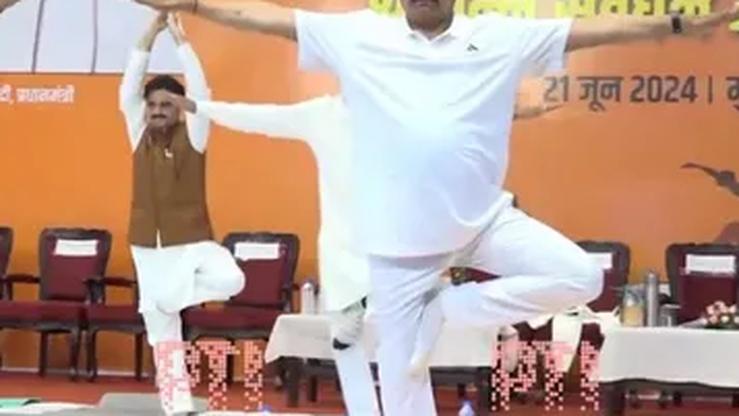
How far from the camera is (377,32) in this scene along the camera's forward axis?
4606mm

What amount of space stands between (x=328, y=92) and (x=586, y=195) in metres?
1.94

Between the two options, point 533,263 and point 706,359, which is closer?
point 533,263

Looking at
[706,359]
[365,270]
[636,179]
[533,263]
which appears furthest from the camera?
[636,179]

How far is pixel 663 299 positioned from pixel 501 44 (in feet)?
17.4

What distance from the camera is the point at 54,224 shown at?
37.4 ft

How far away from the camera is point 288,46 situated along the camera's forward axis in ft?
36.2

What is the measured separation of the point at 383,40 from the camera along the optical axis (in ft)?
15.0

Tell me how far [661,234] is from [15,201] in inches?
186

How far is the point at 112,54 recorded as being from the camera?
444 inches

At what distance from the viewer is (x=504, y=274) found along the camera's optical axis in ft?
15.2

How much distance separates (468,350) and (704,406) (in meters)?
1.75

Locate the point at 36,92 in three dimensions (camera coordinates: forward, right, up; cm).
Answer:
(1146, -247, 86)

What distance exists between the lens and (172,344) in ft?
25.3

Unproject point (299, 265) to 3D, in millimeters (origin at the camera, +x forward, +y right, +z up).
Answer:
(10863, -494, -407)

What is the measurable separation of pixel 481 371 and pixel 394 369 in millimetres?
4606

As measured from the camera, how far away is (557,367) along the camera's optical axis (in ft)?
30.9

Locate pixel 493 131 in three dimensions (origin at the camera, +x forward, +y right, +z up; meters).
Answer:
(4.51, 0.36, 0.22)

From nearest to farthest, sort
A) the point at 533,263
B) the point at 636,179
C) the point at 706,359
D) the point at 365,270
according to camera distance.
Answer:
the point at 533,263 → the point at 365,270 → the point at 706,359 → the point at 636,179

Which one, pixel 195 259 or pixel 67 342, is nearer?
pixel 195 259

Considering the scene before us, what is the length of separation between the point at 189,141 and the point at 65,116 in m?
4.22

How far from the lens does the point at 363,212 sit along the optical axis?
466 centimetres

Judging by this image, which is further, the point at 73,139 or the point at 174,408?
the point at 73,139
